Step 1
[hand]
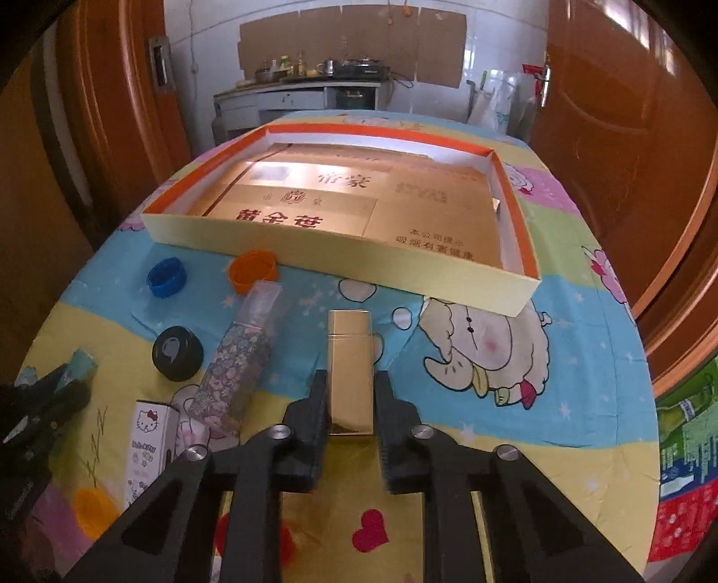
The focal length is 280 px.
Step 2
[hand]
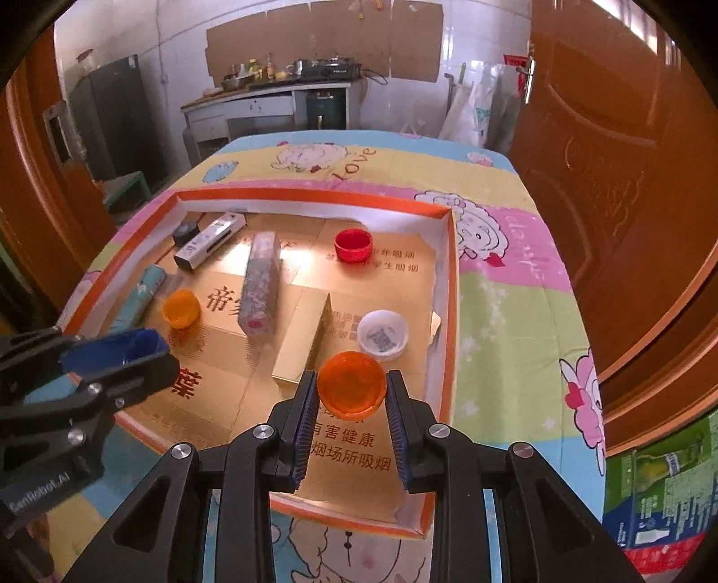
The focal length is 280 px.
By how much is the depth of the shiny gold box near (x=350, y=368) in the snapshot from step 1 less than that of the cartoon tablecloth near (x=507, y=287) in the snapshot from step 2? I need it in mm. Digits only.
91
